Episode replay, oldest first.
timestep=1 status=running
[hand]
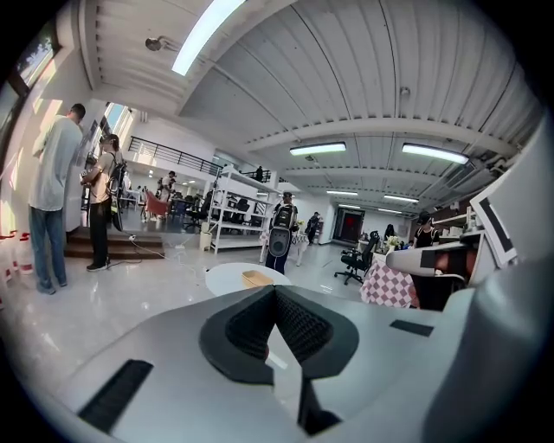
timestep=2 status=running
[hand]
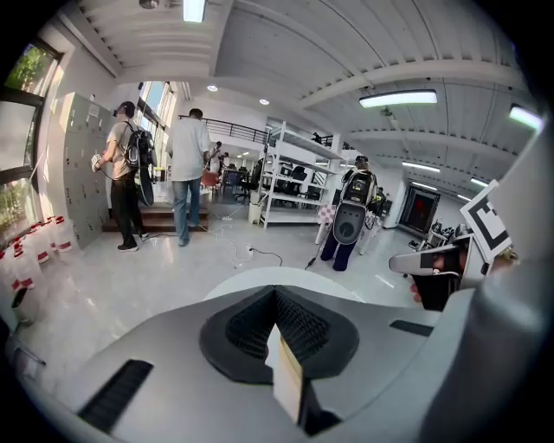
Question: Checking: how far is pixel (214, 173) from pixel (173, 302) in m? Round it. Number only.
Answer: 3.2

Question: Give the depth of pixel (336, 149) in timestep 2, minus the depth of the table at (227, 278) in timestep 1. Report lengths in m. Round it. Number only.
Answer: 2.4

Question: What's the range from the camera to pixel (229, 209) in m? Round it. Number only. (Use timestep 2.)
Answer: 2.6

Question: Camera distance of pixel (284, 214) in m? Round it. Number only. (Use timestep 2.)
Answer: 2.9

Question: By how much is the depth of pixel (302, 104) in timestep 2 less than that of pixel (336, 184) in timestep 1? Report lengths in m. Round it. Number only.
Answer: 2.7

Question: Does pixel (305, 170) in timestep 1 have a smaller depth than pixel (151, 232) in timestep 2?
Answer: Nope

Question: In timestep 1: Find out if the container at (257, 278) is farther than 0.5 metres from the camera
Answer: Yep

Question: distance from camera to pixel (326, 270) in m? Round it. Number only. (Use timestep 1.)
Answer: 2.9

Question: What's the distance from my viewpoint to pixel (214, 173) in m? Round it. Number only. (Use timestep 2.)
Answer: 3.2

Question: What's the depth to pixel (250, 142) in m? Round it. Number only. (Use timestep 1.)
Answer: 3.1

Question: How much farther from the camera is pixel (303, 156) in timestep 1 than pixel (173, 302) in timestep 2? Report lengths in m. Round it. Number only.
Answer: 2.6

